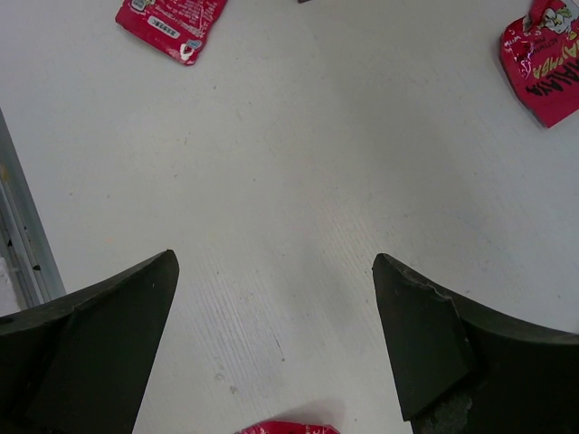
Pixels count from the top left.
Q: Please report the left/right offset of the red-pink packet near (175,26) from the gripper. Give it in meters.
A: Left 0.10 m.
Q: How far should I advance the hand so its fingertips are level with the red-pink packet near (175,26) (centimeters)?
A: 27 cm.
